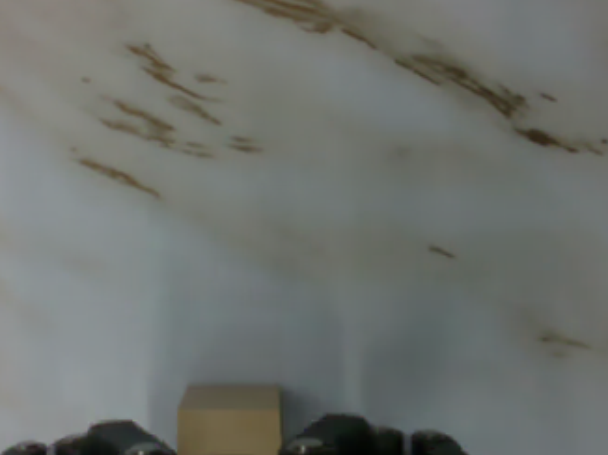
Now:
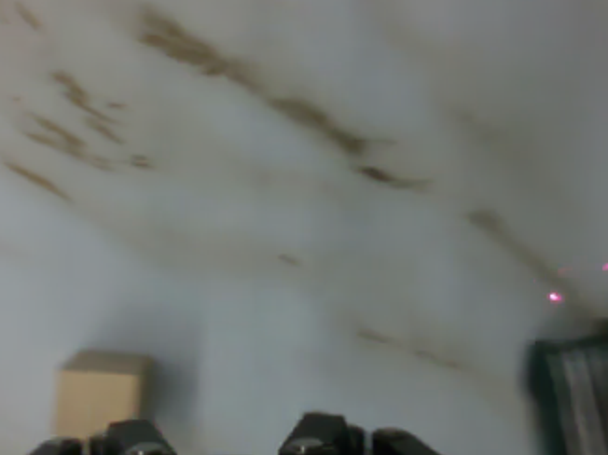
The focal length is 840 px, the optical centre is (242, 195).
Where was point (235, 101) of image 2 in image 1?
[356, 60]
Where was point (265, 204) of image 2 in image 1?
[401, 185]
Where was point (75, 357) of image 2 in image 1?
[187, 392]
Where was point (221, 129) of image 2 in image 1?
[339, 97]
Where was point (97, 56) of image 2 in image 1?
[181, 19]
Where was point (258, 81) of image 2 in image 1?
[382, 32]
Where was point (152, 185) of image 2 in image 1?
[258, 173]
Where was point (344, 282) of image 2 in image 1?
[508, 276]
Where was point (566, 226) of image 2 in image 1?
out of view
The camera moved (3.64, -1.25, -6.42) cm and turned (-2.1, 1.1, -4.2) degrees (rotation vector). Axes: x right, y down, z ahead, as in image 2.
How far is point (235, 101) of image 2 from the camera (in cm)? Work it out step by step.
In image 1: (356, 60)
Lens distortion: small
Without the rotation = (356, 60) rotated by (2.1, -1.1, 4.2) degrees = (351, 37)
Disparity in x = 351 - 235 = 116 px
Pixels from centre = 351 - 242 = 109 px
Depth = (focal length * move right - pixels from centre * move ahead) / disparity = (840 * 3.64 - 109 * (-6.42)) / 116 = (3057.6 - (-699.78)) / 116 = 3757.38 / 116 = 32.4 cm
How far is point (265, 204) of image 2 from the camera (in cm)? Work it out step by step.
In image 1: (401, 185)
Lens distortion: small
Without the rotation = (401, 185) rotated by (2.1, -1.1, 4.2) degrees = (386, 165)
Disparity in x = 386 - 265 = 121 px
Pixels from centre = 386 - 242 = 144 px
Depth = (focal length * move right - pixels from centre * move ahead) / disparity = (840 * 3.64 - 144 * (-6.42)) / 121 = (3057.6 - (-924.48)) / 121 = 3982.08 / 121 = 32.9 cm
